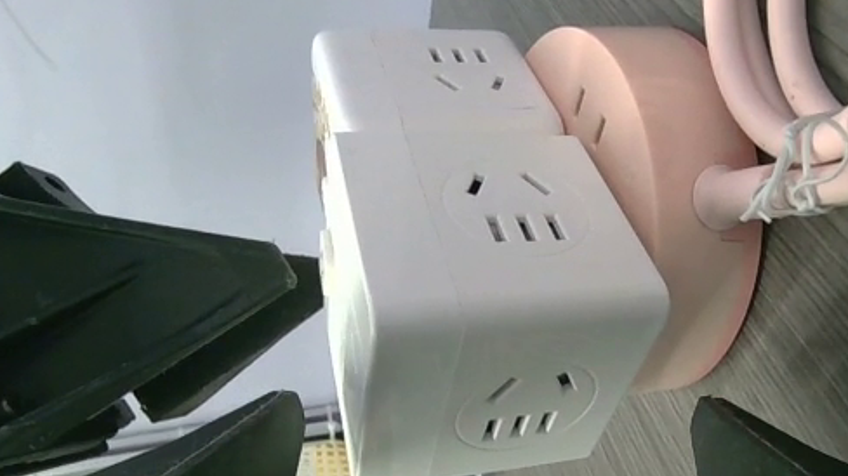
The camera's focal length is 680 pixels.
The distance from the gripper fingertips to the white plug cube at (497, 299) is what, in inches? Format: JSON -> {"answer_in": 1.4}
